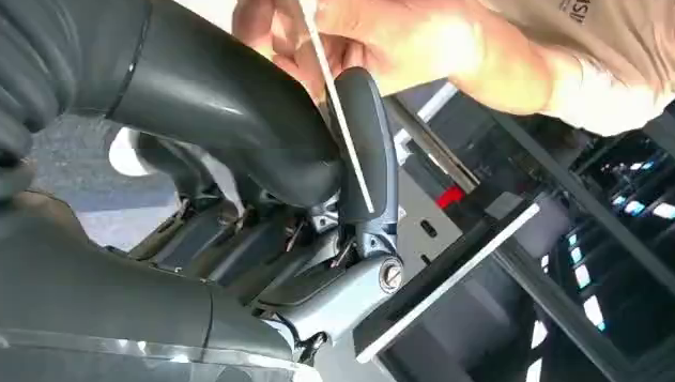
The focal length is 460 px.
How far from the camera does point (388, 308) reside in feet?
3.248

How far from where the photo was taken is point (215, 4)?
1.237ft

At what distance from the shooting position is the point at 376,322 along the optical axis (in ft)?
3.249

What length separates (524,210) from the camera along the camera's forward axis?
90.3 centimetres

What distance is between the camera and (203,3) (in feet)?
1.212

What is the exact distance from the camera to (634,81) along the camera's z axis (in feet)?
2.021
